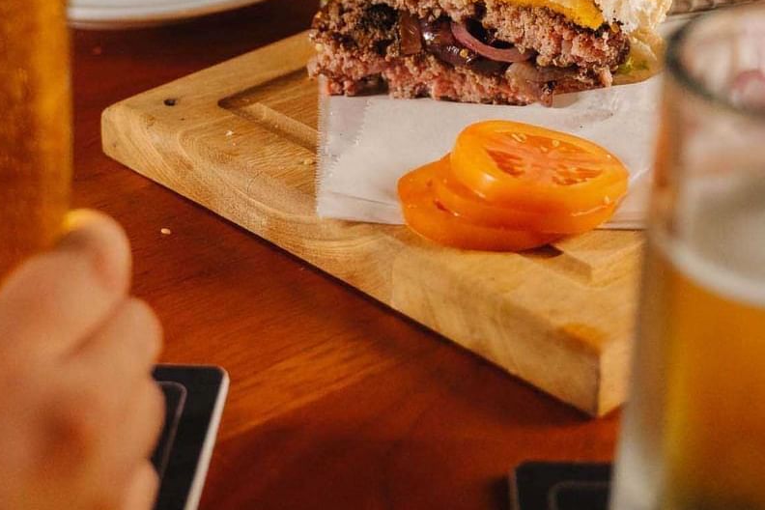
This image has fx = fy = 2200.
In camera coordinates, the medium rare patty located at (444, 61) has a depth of 0.690 meters.
